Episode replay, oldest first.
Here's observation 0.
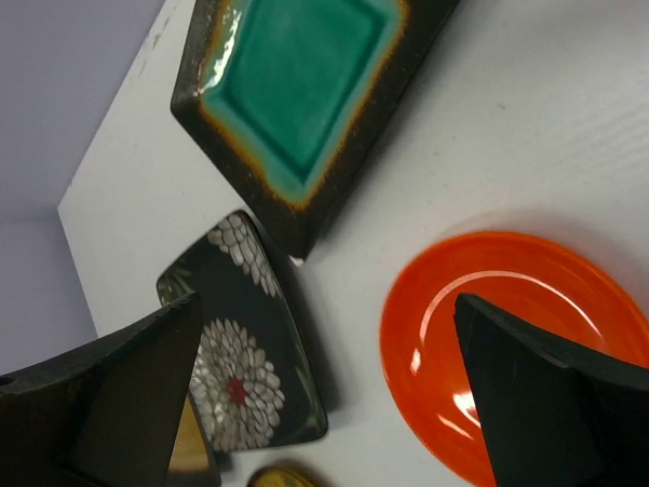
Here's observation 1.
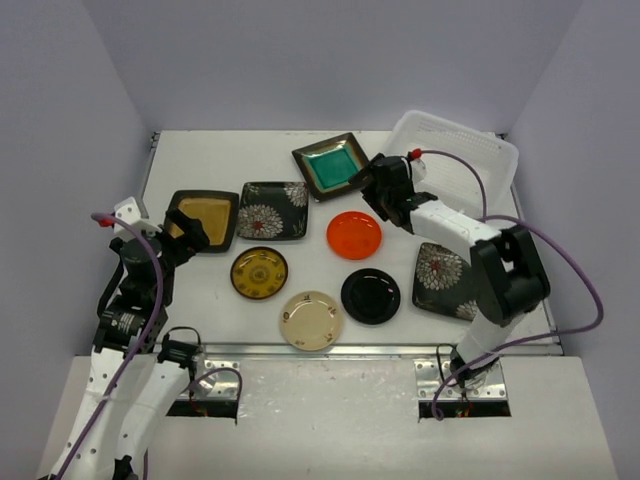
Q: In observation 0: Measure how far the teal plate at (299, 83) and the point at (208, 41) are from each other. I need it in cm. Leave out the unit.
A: 10.6
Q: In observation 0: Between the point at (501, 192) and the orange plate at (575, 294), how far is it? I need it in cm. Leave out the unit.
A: 6.3
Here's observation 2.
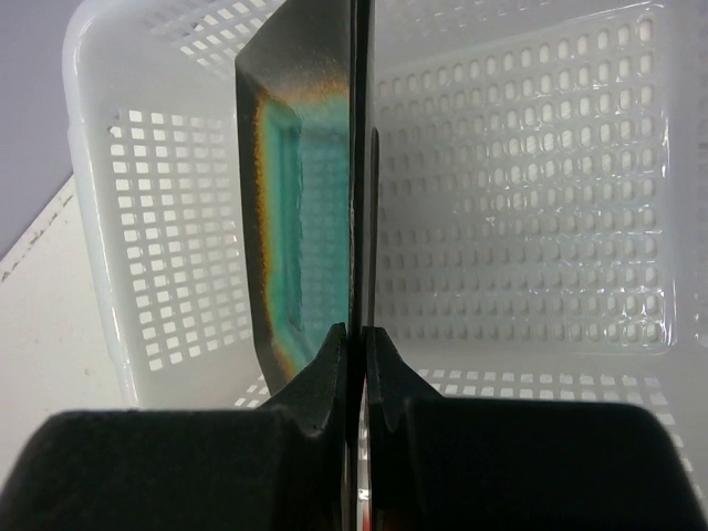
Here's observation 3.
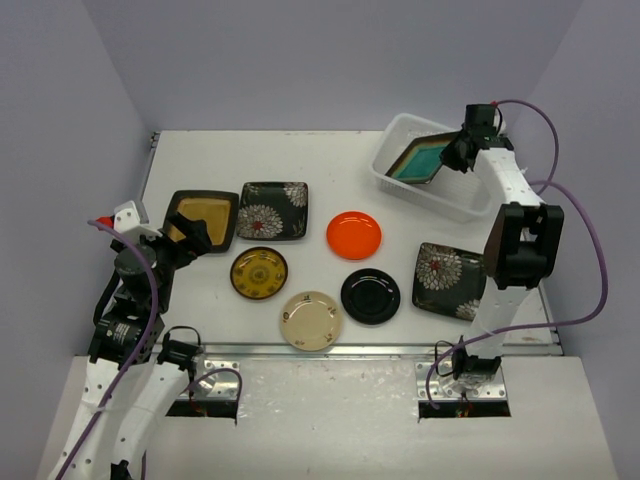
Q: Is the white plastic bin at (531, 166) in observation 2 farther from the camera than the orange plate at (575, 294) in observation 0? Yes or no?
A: yes
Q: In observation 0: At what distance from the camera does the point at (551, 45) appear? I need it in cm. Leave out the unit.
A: 20.0
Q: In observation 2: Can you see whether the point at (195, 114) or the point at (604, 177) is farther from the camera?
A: point at (195, 114)
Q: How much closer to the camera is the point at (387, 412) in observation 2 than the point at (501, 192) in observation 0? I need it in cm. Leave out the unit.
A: 14.9
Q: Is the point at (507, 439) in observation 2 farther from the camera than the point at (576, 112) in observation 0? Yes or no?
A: no
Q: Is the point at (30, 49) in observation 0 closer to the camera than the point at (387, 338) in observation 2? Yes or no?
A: no
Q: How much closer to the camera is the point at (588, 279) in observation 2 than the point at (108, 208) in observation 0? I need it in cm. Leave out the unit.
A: 31.8
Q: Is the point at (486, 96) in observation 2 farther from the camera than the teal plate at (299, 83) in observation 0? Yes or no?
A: no
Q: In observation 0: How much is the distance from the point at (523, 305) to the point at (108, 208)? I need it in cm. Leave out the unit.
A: 52.9
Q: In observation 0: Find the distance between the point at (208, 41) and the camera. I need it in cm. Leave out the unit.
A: 34.5
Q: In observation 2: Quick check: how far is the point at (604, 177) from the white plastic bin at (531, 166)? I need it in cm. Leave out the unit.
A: 3.9
